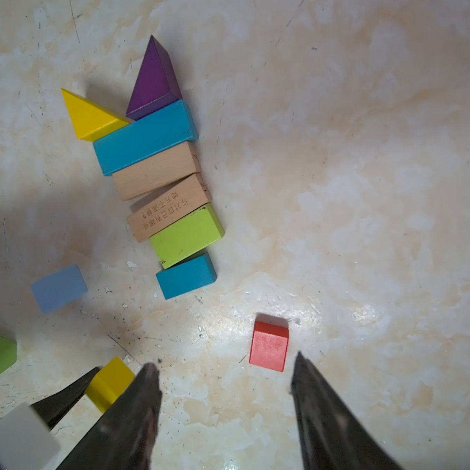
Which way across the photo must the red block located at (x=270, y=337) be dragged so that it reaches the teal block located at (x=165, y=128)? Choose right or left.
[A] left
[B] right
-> [A] left
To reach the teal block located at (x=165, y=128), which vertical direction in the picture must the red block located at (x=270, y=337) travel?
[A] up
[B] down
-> [A] up
